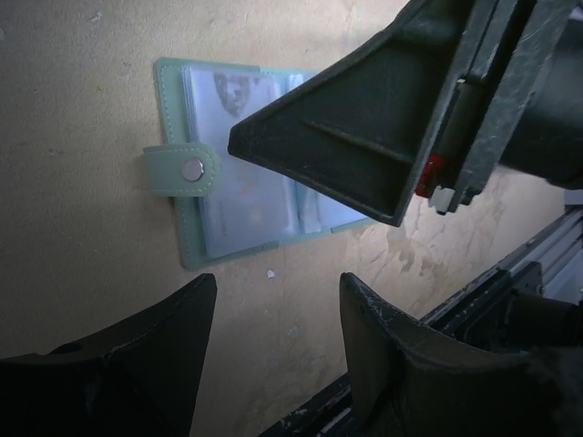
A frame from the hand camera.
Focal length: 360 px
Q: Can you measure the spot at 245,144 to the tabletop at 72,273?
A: 94 mm
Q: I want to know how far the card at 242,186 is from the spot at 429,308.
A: 226 mm
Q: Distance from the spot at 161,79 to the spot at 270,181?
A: 76 mm
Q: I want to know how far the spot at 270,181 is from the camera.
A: 202 mm
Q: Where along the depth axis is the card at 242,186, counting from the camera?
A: 193 mm
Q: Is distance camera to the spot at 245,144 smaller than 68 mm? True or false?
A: False
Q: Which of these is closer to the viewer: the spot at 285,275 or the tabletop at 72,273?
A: The tabletop at 72,273
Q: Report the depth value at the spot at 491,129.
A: 113 mm
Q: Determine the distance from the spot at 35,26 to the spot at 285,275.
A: 169 mm
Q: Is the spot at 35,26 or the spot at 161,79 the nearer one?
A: The spot at 35,26
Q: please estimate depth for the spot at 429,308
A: 326 mm
